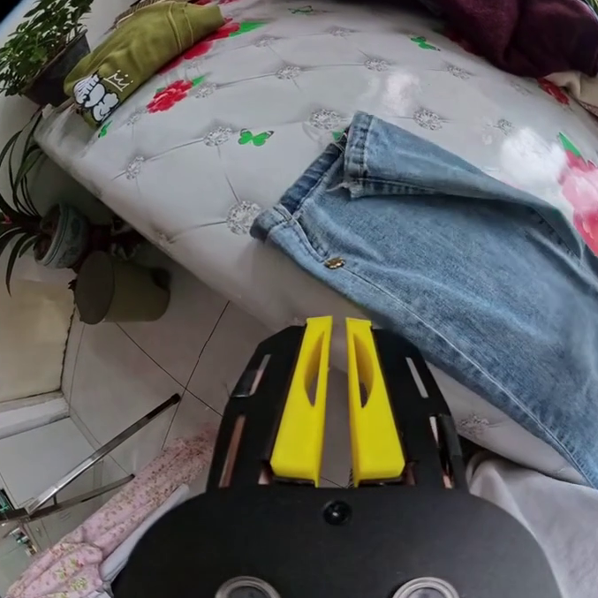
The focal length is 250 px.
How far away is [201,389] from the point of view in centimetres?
104.3

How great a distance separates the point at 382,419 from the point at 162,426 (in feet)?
4.526

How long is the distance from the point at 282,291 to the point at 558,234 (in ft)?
0.965

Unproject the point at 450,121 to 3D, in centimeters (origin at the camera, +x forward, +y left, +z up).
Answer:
(20.4, -16.0, 20.7)

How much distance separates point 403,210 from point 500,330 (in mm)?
136

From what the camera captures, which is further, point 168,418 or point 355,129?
point 168,418

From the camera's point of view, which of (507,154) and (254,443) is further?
(507,154)

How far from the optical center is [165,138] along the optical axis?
251 millimetres

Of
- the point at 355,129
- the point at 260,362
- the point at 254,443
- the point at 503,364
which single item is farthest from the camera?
the point at 355,129

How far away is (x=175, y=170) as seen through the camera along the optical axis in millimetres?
239

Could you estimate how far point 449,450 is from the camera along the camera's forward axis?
5.5 cm

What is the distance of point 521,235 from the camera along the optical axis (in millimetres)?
171

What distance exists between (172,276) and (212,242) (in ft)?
3.423

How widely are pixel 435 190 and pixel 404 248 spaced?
62 millimetres

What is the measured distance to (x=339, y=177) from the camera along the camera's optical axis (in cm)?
20.5

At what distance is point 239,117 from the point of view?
0.789ft

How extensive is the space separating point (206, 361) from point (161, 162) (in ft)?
3.100

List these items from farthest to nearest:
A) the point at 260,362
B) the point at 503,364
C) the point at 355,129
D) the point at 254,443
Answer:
1. the point at 355,129
2. the point at 503,364
3. the point at 260,362
4. the point at 254,443

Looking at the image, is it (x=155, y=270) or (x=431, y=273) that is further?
(x=155, y=270)

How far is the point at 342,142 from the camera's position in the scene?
213 millimetres

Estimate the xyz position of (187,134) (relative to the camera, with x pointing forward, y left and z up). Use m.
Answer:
(0.246, 0.138, 0.191)

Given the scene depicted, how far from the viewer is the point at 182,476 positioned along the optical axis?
65.1 cm

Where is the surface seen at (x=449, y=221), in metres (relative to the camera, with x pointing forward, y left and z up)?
(0.186, -0.129, 0.072)
